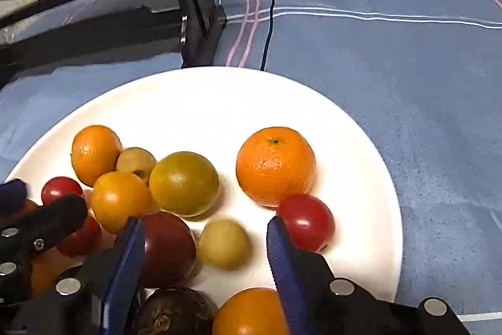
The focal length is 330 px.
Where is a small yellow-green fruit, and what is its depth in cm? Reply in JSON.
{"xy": [223, 244], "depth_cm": 15.9}
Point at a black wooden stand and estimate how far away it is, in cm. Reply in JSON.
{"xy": [76, 29], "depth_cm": 34.0}
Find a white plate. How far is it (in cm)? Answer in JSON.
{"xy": [235, 104], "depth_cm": 23.6}
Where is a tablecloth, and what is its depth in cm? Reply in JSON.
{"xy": [443, 76], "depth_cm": 22.2}
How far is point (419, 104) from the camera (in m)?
0.211
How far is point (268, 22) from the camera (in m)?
0.345
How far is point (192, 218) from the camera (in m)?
0.196
